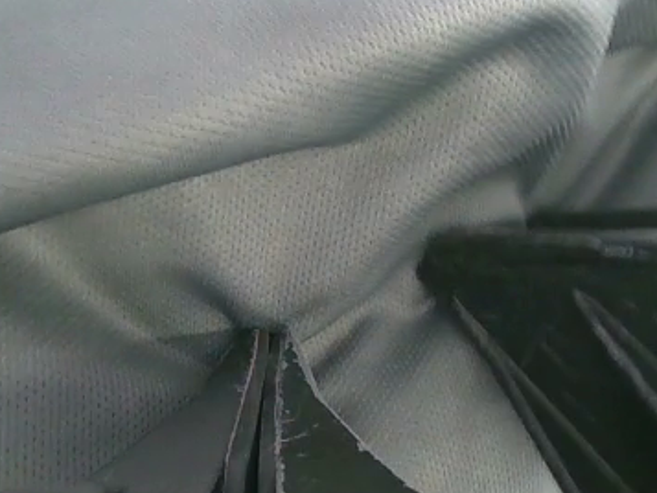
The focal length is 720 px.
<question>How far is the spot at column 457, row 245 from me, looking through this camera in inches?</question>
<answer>Approximately 5.8 inches.</answer>
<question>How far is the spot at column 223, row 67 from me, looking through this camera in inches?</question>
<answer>Approximately 4.0 inches.</answer>
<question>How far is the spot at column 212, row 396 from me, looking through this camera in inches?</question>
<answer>Approximately 4.2 inches.</answer>
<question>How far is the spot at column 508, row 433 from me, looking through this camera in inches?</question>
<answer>Approximately 6.7 inches.</answer>
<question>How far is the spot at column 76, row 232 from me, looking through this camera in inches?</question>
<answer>Approximately 4.8 inches.</answer>
